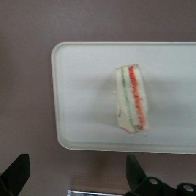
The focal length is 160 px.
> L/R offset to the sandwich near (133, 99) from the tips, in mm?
Close to 99 mm right.
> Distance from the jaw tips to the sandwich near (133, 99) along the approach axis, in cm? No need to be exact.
18 cm in the pointing direction.
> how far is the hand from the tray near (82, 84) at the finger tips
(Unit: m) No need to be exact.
approx 0.24 m
